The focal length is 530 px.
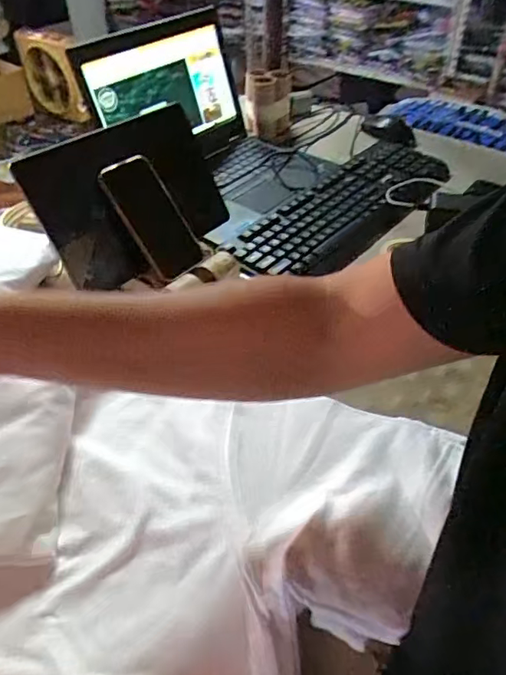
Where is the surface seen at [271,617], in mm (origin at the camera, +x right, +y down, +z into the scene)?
(12, 182, 346)

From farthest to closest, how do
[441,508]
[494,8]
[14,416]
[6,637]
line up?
[494,8]
[14,416]
[441,508]
[6,637]

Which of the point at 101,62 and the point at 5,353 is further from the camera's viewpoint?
the point at 101,62

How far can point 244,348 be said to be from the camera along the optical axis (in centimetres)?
35.0

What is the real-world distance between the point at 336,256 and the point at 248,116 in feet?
1.46

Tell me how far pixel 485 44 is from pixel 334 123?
183.9cm

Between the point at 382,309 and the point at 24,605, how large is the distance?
322 mm

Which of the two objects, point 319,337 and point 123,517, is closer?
point 319,337

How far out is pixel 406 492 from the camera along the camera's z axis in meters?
0.42

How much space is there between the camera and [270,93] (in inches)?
37.99

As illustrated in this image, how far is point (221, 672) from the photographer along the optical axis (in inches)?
13.39

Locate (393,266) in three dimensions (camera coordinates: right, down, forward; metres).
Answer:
(0.089, -0.045, 0.335)

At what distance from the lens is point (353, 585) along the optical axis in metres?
0.35

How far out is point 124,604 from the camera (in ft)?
1.23

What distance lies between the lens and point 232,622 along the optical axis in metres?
0.36

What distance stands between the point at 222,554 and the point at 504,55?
8.601 ft

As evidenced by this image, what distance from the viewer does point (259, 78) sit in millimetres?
954

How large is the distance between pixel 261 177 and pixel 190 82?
19.7cm

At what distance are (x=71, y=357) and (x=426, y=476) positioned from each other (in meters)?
0.29

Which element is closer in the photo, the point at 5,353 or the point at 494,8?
the point at 5,353

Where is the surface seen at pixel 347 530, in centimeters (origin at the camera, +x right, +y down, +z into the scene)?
(6.9, 14.0, 38.6)

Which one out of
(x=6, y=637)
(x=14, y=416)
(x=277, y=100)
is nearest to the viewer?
(x=6, y=637)

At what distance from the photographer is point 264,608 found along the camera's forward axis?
1.145ft
